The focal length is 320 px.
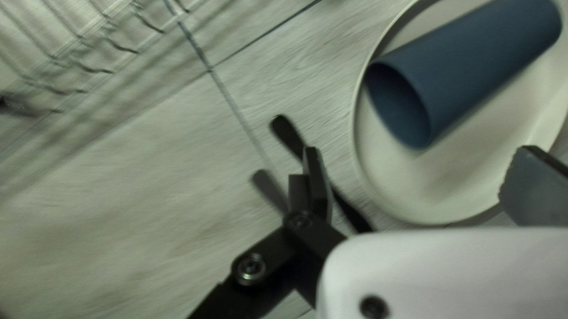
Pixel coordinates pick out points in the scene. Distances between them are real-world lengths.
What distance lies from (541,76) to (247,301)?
421 millimetres

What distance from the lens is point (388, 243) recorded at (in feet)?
0.270

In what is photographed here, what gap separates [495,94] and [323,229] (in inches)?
13.80

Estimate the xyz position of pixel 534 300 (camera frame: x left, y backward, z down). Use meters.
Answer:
(-0.053, -0.069, 0.030)

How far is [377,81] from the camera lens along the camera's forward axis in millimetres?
325

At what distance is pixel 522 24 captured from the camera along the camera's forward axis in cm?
30.1

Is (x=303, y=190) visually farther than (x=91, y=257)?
No

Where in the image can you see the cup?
(463,64)

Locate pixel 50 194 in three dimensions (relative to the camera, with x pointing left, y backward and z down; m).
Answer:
(0.218, -0.300, 0.033)

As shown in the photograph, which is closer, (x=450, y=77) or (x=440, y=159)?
(x=450, y=77)

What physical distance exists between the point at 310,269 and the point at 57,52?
28.0 cm

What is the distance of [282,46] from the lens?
0.988 feet

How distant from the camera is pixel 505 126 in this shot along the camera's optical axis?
14.75 inches

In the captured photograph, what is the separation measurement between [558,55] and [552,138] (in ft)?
0.294

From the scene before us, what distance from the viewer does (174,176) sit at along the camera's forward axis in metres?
0.319

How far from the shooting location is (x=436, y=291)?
7.1 cm

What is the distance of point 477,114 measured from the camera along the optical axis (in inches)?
14.32

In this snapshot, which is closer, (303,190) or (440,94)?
(303,190)
